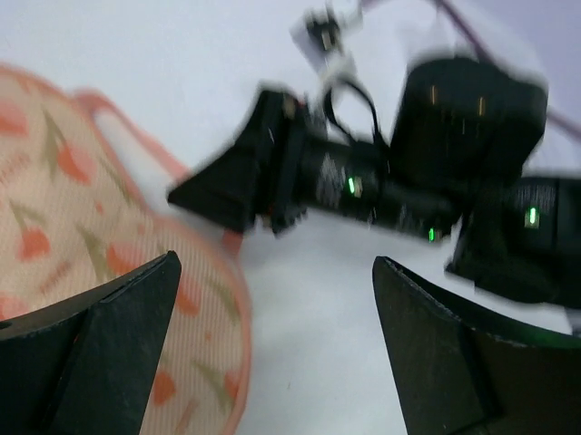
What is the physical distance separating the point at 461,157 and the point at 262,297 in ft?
0.731

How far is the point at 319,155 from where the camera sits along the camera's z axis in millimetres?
226

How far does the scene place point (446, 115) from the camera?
16.7 centimetres

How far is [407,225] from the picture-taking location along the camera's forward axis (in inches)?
8.89

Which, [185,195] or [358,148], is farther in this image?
[185,195]

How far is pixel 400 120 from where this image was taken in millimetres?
188

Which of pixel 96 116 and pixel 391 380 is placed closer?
pixel 96 116

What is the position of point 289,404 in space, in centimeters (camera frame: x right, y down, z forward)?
(0.0, 16.8, 32.0)

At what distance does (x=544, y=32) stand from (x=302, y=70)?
1.560 ft

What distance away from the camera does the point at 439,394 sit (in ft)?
0.274

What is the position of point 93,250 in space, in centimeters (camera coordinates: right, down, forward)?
(-13.8, 2.2, 24.9)

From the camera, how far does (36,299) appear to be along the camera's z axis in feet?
0.713

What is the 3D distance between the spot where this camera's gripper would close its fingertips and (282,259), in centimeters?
21.8

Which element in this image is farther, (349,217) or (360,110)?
(360,110)

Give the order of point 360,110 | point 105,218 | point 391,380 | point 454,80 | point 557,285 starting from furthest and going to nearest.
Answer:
point 360,110
point 391,380
point 105,218
point 557,285
point 454,80

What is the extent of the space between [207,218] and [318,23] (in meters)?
0.159

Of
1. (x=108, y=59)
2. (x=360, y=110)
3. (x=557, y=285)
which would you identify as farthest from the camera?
(x=360, y=110)

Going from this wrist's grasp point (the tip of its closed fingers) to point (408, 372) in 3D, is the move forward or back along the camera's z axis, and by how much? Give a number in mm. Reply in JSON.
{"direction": "back", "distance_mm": 44}

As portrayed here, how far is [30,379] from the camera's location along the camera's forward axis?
0.065 m

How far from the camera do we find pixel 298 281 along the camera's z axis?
367mm

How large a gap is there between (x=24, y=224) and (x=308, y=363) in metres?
0.261

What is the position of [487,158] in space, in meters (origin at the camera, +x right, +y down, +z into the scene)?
(0.102, -0.032, 0.181)

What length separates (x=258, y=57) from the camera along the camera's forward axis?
1.455ft

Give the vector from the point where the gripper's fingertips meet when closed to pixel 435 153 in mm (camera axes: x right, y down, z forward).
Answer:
(82, -52, 36)

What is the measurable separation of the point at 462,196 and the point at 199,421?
22.6 centimetres

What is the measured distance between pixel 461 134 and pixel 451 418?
136 millimetres

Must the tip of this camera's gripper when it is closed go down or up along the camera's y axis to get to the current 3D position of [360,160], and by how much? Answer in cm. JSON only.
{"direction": "up", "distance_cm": 5.5}
